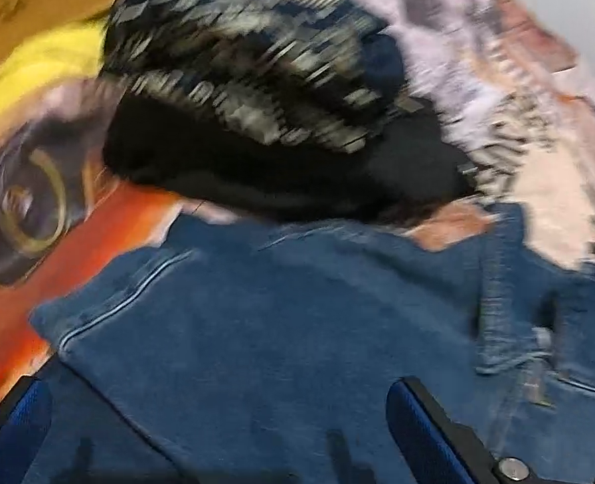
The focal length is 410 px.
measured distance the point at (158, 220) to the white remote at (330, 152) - Not in the image.
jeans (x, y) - (295, 328)
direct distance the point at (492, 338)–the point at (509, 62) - 455 mm.
